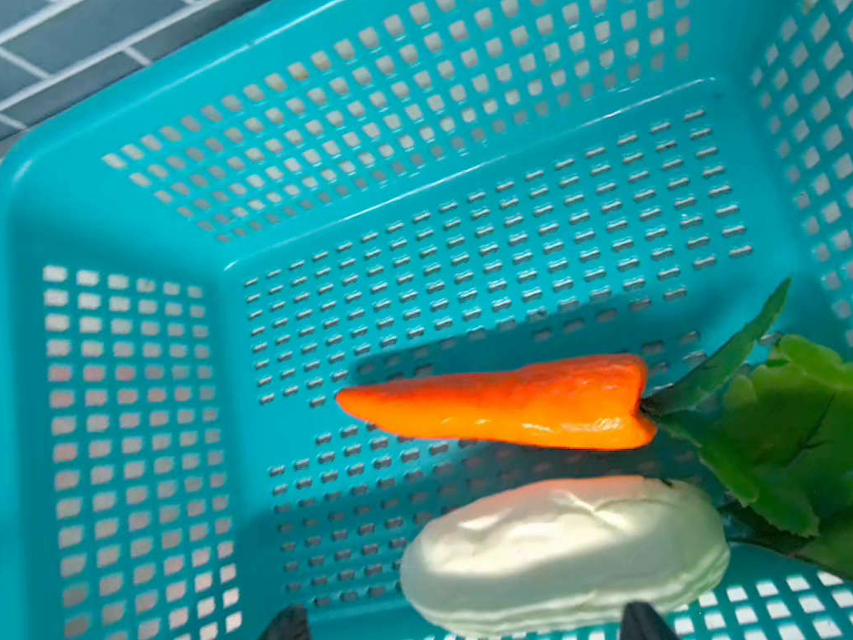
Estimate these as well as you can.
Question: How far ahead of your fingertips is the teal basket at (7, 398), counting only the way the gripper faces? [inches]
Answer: roughly 4.9in

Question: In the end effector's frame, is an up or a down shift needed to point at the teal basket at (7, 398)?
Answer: down

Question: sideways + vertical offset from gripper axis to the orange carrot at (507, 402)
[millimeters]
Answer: right 23mm, down 44mm

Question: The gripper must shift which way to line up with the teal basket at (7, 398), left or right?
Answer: left

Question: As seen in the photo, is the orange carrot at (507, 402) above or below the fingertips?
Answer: above

